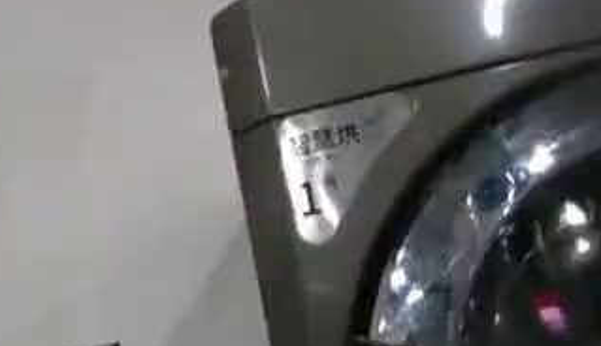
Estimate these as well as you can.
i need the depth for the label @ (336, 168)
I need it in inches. 22.3 inches
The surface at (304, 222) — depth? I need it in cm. 56.0 centimeters
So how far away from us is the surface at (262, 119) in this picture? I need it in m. 0.583 meters
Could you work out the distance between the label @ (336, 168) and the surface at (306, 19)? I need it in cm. 14.4 centimeters
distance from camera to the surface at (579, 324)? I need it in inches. 22.1 inches
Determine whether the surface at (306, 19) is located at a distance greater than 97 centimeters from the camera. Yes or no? no
